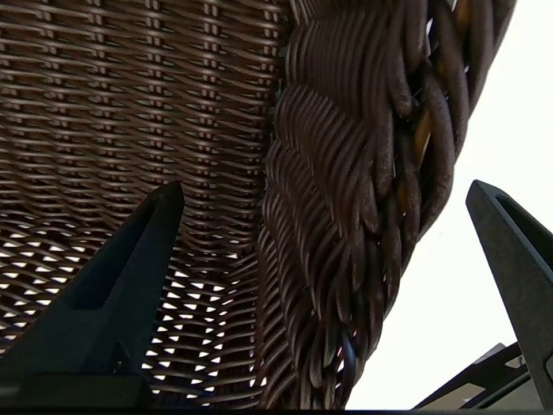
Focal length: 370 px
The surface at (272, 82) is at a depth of 17.2 centimeters.
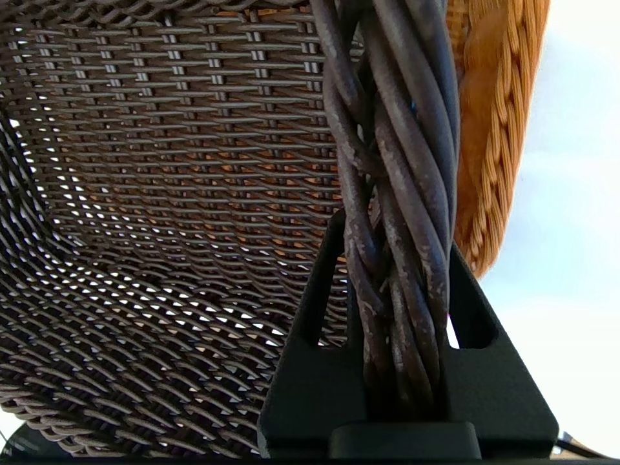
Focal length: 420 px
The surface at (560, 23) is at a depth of 23.1 centimeters.
